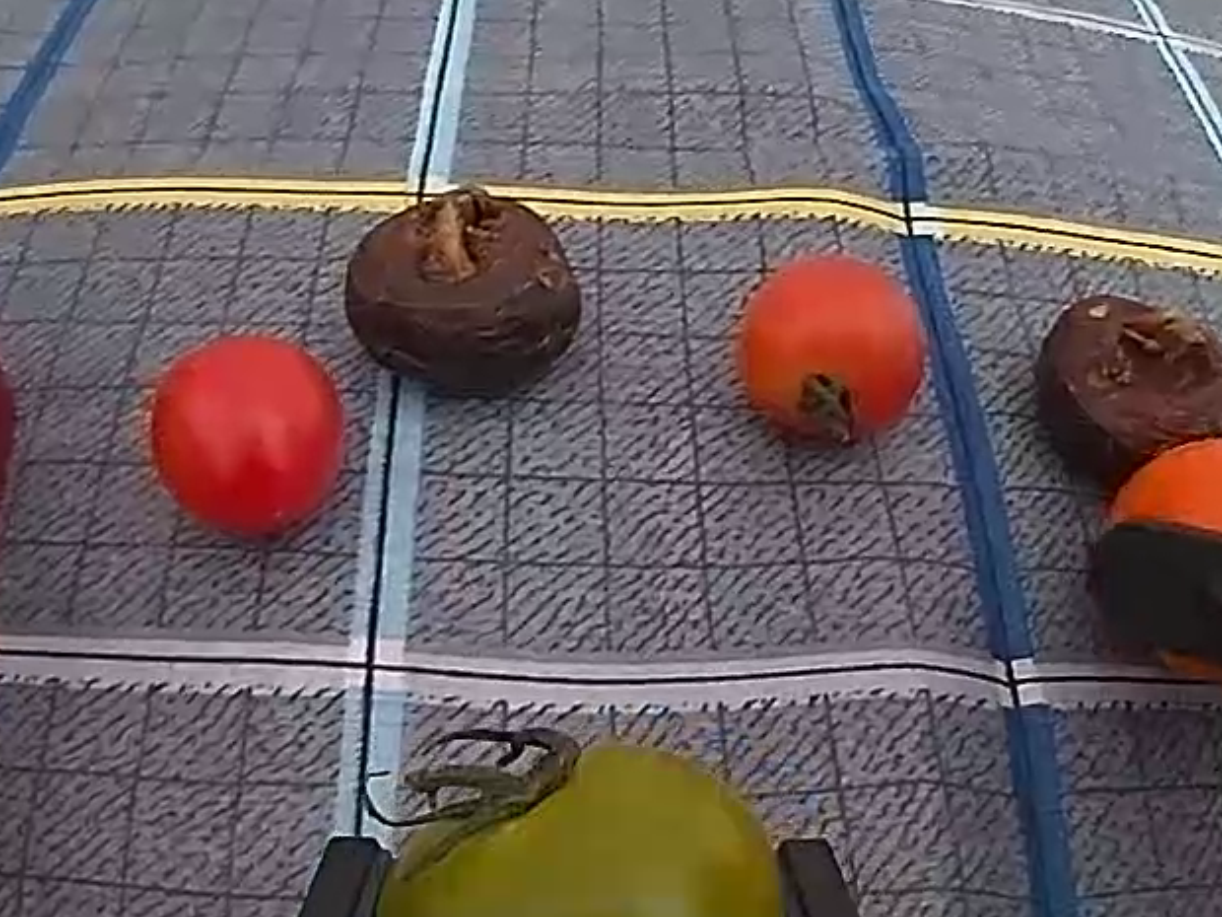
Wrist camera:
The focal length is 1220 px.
Q1. If this photo were flipped upside down, would the red tomato at pixel column 247, row 434 appear above the brown fruit at pixel column 464, row 292?
A1. yes

Q2. If a strip of tape covers one side edge of the picture far enough to hide the red tomato at pixel column 247, row 434 but not the brown fruit at pixel column 464, row 292, which edge is it on: right or left?
A2. left

Q3. Turn the image a quarter turn counterclockwise. Which of the brown fruit at pixel column 464, row 292 or the red tomato at pixel column 247, row 434 would then be further left?
A3. the brown fruit

Q4. Would a small pan to the right move the red tomato at pixel column 247, row 434 closer to the edge of the picture?
A4. yes

